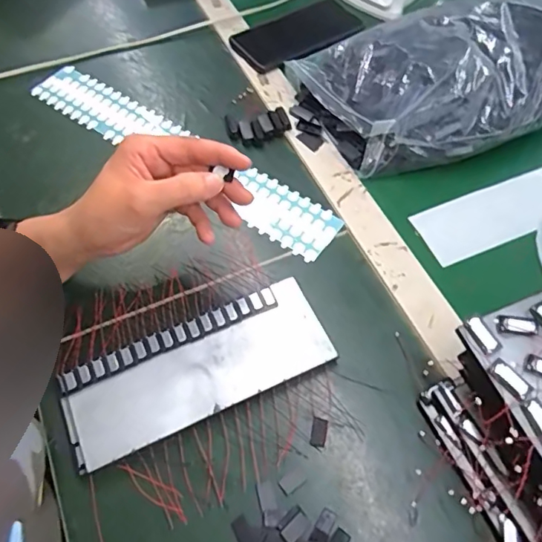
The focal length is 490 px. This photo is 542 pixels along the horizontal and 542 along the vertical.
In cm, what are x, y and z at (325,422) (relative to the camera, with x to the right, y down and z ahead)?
(4.2, 11.5, 37.7)

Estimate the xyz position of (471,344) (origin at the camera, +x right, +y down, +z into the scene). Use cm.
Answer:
(13.1, 4.8, 32.3)

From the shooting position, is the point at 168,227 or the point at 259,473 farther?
the point at 168,227

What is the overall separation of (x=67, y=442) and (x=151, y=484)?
70 mm

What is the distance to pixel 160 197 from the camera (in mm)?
342

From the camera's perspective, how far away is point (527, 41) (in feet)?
1.623

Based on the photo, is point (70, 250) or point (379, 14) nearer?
point (70, 250)

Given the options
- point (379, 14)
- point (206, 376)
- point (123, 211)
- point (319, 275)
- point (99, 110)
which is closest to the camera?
point (123, 211)

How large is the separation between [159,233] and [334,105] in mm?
232

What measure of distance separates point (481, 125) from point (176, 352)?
0.356 m

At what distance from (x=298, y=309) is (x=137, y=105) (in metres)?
0.313

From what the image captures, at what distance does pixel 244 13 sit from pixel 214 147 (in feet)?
1.264

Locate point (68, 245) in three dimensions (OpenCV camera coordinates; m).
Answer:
(-0.151, -0.019, 0.369)

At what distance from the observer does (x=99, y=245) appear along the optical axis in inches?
14.49

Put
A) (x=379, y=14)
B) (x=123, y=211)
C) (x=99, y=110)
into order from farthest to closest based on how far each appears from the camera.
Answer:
(x=379, y=14), (x=99, y=110), (x=123, y=211)

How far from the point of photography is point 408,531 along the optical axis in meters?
0.338

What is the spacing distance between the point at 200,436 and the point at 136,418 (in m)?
0.049

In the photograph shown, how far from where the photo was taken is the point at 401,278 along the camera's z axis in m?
0.440

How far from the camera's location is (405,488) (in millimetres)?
353

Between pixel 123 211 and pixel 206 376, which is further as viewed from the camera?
pixel 206 376

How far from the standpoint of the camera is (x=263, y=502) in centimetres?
34.7

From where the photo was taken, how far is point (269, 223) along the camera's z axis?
0.471 m

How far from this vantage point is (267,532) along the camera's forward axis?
13.29 inches
